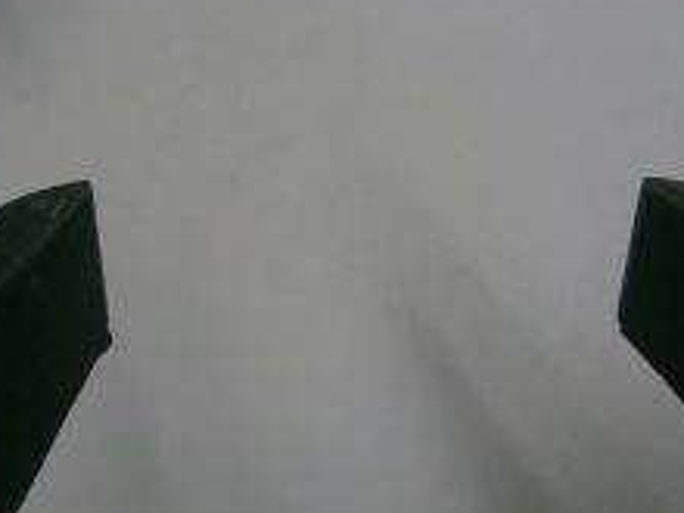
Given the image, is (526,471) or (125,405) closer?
(526,471)

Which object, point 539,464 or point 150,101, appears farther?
point 150,101

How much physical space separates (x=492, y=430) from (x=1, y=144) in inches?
7.97

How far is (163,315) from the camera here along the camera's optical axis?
19.6cm

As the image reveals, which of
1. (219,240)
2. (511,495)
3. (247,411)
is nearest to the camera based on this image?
(511,495)

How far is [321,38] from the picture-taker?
241mm

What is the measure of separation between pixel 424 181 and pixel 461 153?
0.048ft

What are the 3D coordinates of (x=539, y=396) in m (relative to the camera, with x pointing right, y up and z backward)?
(0.047, -0.033, -0.163)

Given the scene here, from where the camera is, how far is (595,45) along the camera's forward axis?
21.4 cm

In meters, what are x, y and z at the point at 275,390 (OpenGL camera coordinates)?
(-0.018, -0.035, -0.178)

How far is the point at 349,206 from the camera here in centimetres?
20.2

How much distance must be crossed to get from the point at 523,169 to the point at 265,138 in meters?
0.083

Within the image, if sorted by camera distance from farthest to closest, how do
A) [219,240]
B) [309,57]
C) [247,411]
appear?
[309,57] > [219,240] > [247,411]

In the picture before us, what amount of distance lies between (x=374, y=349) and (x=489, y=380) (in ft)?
0.098

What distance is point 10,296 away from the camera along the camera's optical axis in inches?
2.87

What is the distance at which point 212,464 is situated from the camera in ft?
0.561

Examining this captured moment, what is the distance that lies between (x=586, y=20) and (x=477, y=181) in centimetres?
7.2

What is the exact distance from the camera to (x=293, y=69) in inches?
9.28

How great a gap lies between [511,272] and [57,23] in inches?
8.56

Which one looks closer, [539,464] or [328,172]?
[539,464]

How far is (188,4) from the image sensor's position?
267 mm

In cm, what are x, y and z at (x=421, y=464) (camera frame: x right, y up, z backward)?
(1.8, -4.9, -16.1)

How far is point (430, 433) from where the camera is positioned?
0.538 feet
